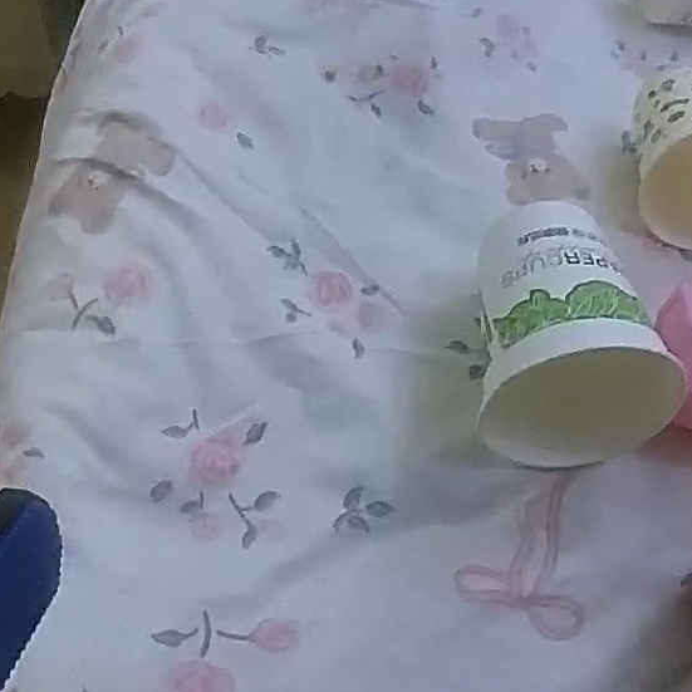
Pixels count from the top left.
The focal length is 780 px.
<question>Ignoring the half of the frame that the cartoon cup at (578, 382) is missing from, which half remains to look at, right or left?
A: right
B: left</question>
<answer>A</answer>
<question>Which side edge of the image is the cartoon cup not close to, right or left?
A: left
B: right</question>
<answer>A</answer>
